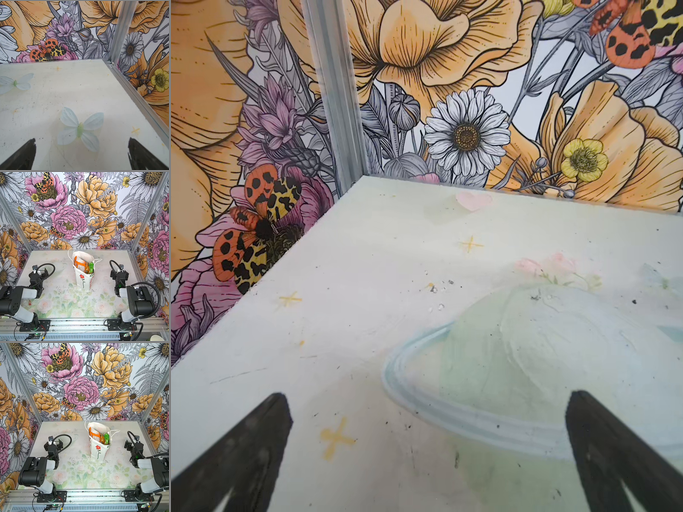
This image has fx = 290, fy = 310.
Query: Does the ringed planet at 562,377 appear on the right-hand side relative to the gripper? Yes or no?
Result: yes
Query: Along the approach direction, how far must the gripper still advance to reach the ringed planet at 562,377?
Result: 8.9 cm
